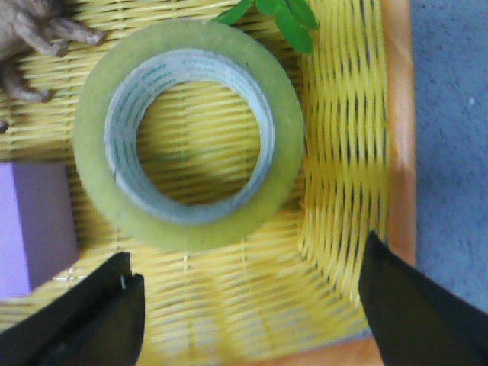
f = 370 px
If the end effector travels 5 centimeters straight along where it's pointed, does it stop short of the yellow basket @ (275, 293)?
Yep.
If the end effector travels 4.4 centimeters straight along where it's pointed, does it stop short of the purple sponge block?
Yep.
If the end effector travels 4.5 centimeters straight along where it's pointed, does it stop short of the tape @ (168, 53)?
Yep.
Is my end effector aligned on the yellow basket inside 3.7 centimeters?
Nope.
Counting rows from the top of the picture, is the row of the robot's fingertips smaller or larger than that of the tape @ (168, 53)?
Larger.
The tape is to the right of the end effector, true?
Nope.
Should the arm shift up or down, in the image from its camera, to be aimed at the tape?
Up.
